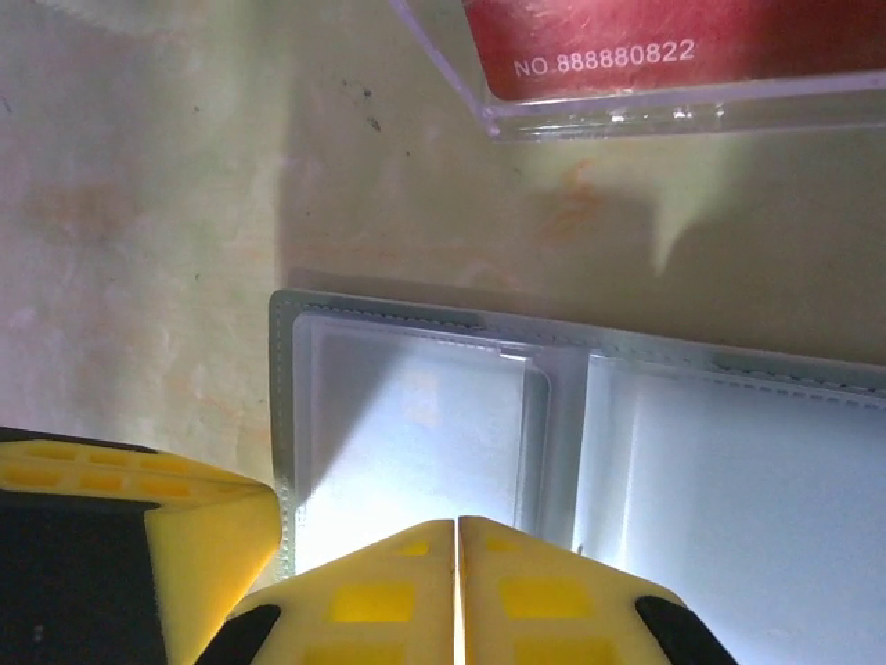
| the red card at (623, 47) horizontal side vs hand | right |
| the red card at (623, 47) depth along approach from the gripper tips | 1.9 centimetres |
